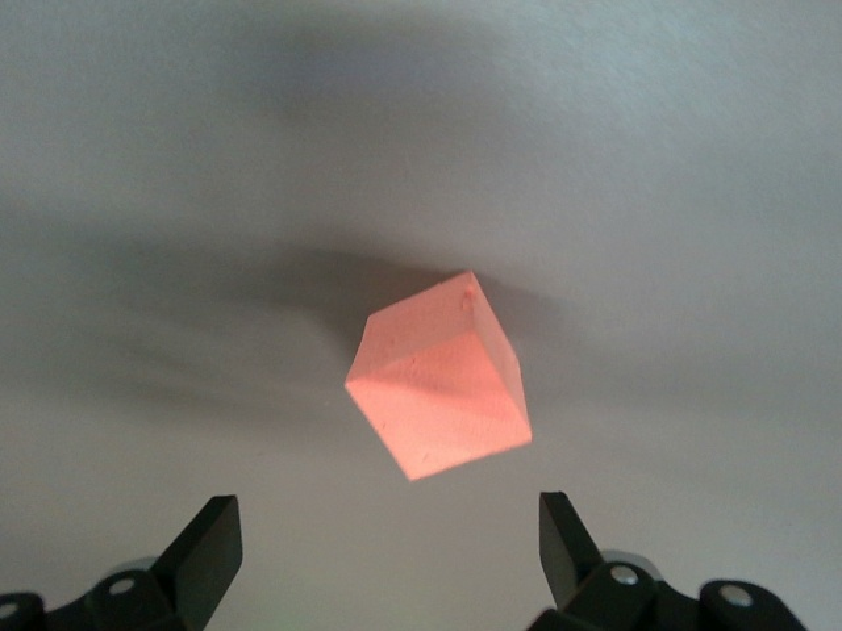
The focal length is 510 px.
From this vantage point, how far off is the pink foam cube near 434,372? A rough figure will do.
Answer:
Approx. 8 inches
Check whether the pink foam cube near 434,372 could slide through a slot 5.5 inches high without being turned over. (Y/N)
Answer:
Y
